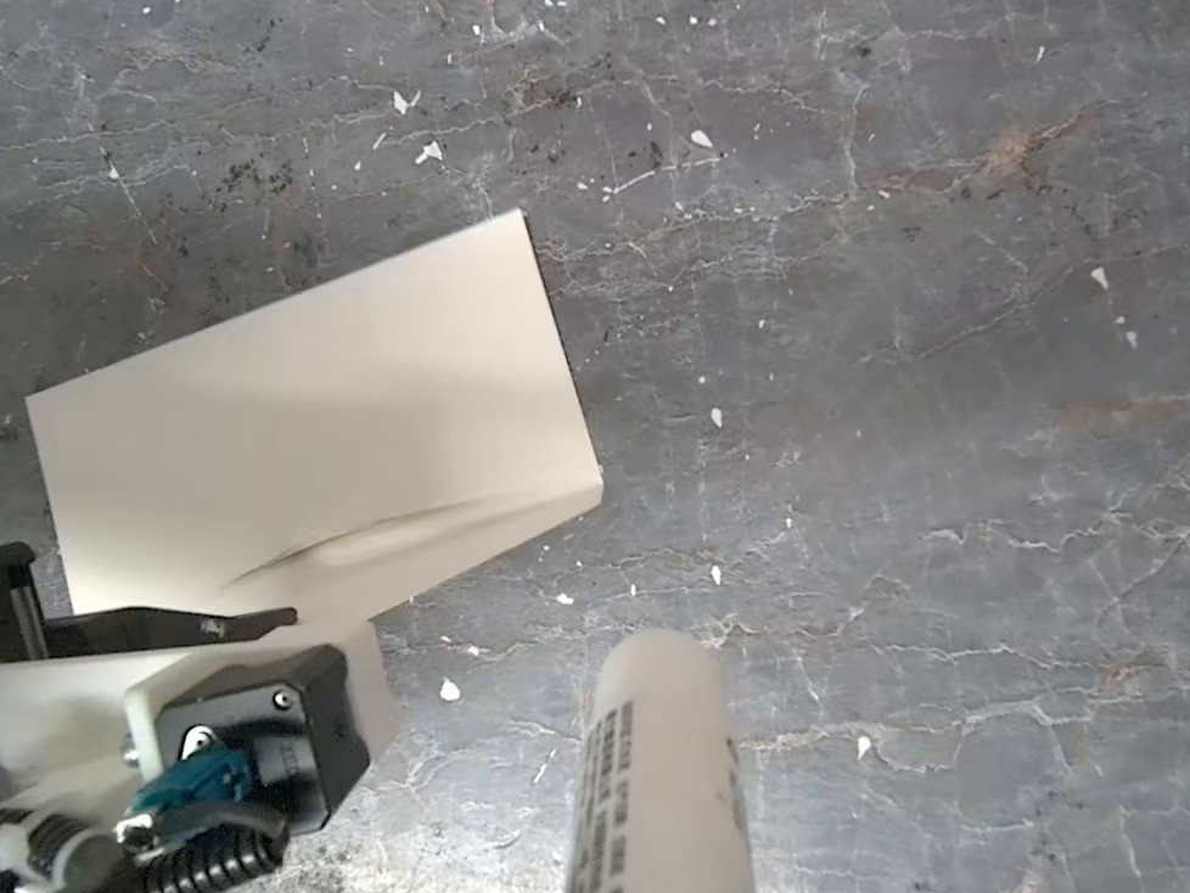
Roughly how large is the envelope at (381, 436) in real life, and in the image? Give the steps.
Physical size ≈ 21.9 cm
Edges: (62, 560), (567, 365)
Size in the image = √((567 − 62)² + (560 − 365)²) = 541 px
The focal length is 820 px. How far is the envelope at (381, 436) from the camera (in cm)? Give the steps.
Depth = focal length × physical size / size in the image = 820 × 21.9 / 541 = 33.2 cm
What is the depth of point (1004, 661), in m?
0.30
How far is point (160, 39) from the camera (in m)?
0.35
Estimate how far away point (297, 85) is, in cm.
34.3
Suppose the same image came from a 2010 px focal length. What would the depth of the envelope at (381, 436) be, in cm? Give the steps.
Depth = focal length × physical size / size in the image = 2010 × 21.9 / 541 = 81.4 cm
